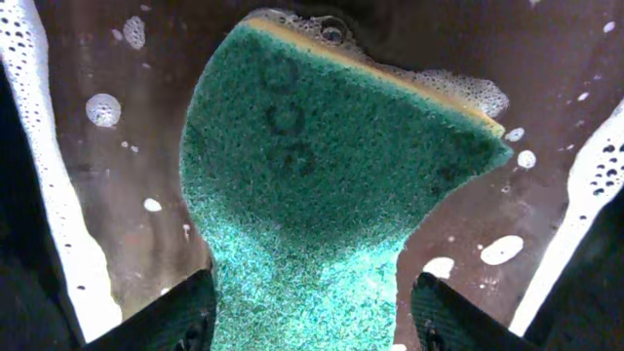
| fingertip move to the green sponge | right 0.00 meters, up 0.05 meters, back 0.00 meters |
